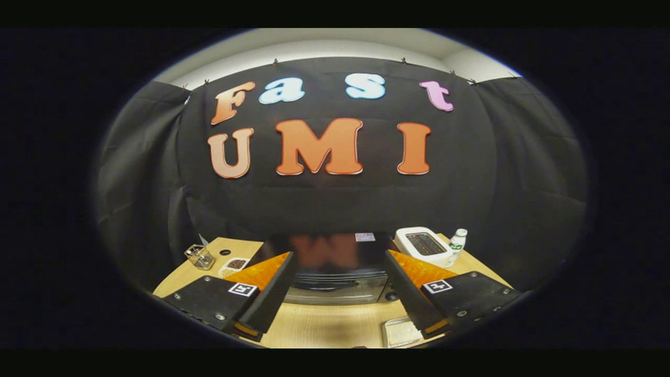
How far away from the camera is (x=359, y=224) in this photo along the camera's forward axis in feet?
2.554

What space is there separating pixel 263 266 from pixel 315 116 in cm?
72.0

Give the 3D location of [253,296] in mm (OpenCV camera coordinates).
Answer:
(-46, 61, 66)

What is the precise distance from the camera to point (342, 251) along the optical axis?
378 millimetres

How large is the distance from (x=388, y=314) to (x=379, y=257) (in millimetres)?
214

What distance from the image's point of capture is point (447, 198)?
75.1 centimetres

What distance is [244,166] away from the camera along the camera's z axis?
71.7 cm

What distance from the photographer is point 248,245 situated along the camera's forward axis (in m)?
0.731

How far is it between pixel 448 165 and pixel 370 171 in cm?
41.2

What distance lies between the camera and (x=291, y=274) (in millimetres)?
128

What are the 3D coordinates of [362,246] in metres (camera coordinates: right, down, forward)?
(0.056, 0.143, 0.396)

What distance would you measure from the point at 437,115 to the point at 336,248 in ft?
2.708

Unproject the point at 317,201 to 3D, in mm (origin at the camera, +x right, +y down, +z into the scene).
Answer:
(-98, 32, 754)

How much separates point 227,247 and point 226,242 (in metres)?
0.070

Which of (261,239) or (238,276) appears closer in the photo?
(238,276)

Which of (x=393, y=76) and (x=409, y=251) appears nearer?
(x=409, y=251)

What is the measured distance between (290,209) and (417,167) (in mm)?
626

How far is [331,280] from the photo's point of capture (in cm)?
28.8

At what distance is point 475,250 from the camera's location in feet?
2.726

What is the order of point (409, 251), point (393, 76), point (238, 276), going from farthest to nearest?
point (393, 76) > point (409, 251) > point (238, 276)

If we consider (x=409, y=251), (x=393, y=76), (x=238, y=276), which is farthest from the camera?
(x=393, y=76)

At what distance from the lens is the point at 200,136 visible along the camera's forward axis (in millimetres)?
670
